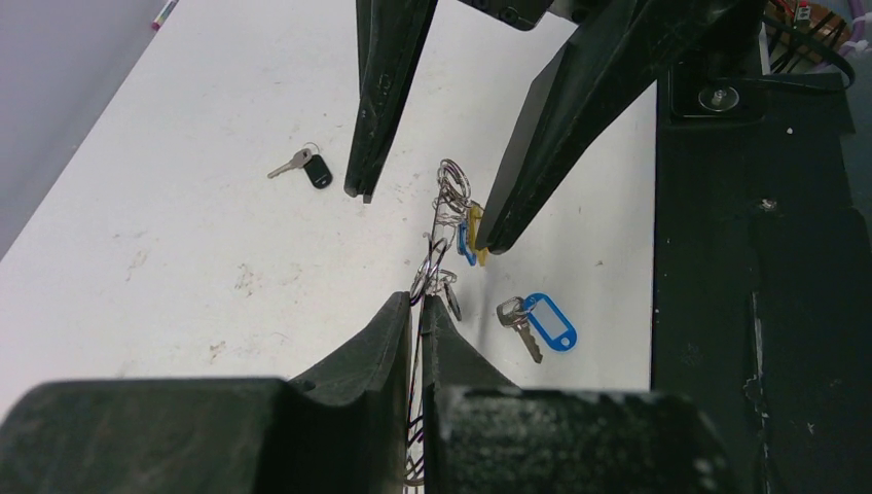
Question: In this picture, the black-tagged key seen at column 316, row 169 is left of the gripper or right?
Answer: left

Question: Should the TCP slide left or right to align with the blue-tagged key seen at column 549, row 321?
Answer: right

